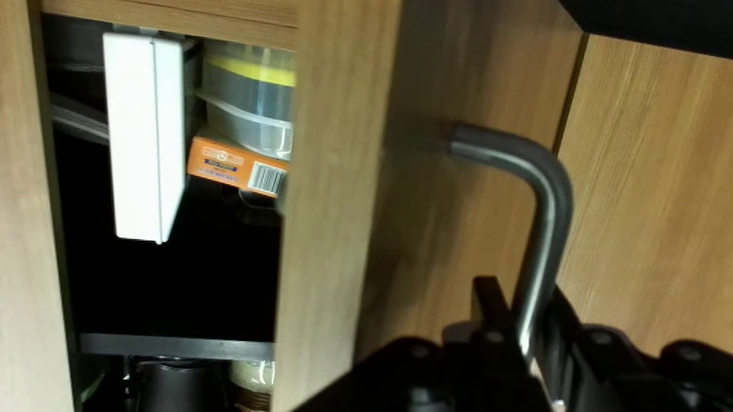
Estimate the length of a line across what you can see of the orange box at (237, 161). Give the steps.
True size ≈ 3.9 cm
Edges: (231, 184), (242, 148)
Size in the image = √((242 − 231)² + (184 − 148)²) = 38 px
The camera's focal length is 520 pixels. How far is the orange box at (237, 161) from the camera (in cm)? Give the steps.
Distance = focal length × true size ÷ size in the image = 520 × 3.9 ÷ 38 = 53.4 cm
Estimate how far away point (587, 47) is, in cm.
48.2
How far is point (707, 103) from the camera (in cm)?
52.4
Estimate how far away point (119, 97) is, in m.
0.471
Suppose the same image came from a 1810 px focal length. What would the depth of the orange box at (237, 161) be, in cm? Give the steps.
Distance = focal length × true size ÷ size in the image = 1810 × 3.9 ÷ 38 = 185.8 cm
